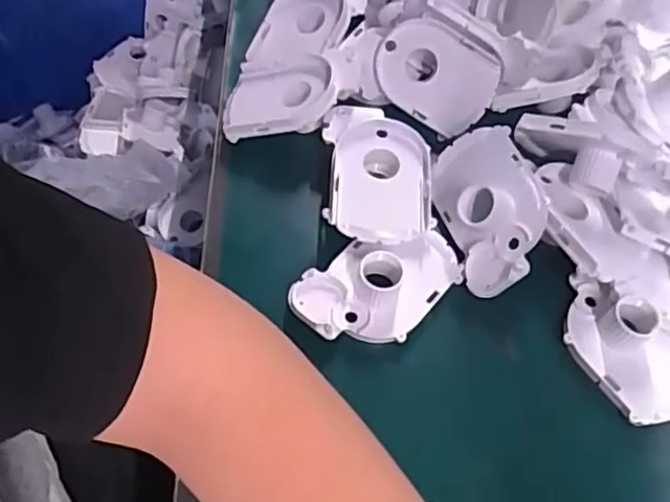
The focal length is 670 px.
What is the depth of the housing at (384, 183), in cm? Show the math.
Endpoints: (375, 108), (375, 242)
Actual size ≈ 8.8 cm
Apparent size = 242 - 108 = 134 px
Depth = focal length · actual size / apparent size = 670 · 8.8 / 134 = 44.0 cm
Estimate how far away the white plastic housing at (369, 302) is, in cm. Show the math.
Endpoints: (313, 331), (449, 245)
Actual size ≈ 9.8 cm
Apparent size = √((449 - 313)² + (331 - 245)²) = 161 px
Depth = focal length · actual size / apparent size = 670 · 9.8 / 161 = 40.8 cm
